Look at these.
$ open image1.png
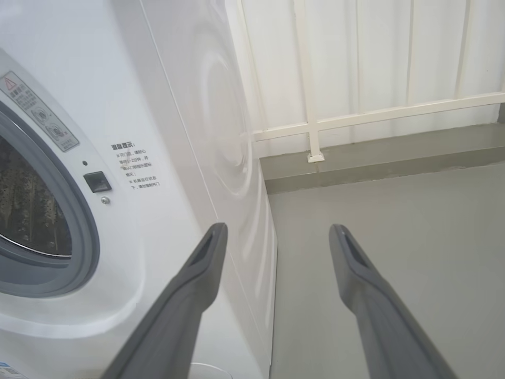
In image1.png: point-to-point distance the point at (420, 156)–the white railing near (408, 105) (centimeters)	23.3
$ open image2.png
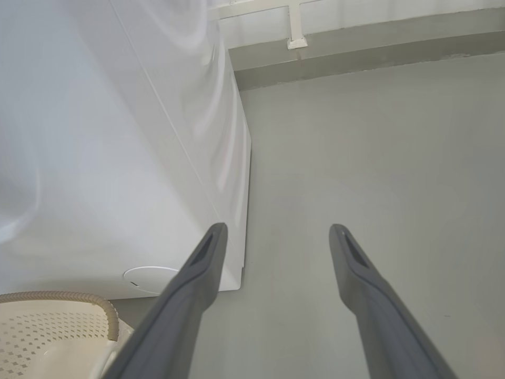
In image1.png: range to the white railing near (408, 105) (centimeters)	106.5
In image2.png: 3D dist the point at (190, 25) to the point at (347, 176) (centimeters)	42.0
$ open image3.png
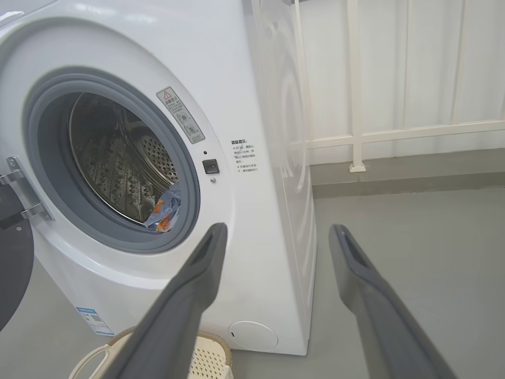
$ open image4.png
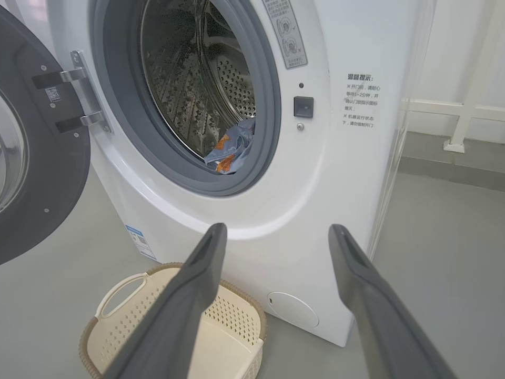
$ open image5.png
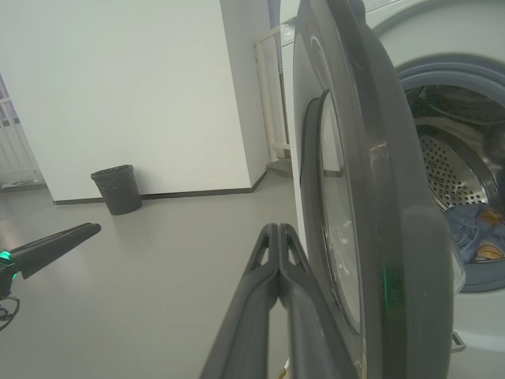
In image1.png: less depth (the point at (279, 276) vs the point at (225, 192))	point at (225, 192)
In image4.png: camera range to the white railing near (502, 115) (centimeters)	86.0
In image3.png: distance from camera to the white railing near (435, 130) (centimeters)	109.4
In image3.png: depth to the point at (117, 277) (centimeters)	56.9
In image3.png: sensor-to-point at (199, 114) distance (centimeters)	36.9
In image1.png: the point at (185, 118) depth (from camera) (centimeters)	28.6
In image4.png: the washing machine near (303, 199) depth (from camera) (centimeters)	33.6
